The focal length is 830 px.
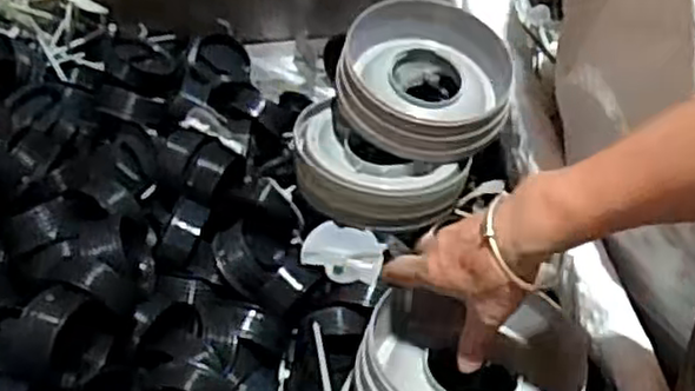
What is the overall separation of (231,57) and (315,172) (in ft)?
1.099

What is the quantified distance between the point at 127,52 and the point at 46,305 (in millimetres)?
423

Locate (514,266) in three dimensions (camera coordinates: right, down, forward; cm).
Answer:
(10.2, 4.4, 49.8)

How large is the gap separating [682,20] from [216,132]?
48.1 centimetres

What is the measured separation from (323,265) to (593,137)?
9.81 inches

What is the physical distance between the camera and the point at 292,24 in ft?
3.562

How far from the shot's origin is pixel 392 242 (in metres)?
0.743

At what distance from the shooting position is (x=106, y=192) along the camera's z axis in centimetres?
73.4

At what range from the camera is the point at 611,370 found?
23.82 inches

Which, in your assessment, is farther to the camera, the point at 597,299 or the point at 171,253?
the point at 171,253

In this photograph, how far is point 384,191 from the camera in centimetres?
73.1

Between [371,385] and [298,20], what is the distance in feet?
2.059

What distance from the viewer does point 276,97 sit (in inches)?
39.68

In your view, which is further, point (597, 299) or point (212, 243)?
point (212, 243)

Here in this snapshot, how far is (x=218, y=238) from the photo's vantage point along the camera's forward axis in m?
0.722

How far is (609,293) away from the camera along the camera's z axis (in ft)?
2.066

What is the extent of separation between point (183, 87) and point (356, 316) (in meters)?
0.385

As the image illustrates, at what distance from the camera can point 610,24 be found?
617 millimetres

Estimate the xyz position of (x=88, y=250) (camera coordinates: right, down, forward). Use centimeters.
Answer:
(-19.0, 4.2, 66.2)

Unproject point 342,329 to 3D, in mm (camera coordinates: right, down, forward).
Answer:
(-3, 109, 679)
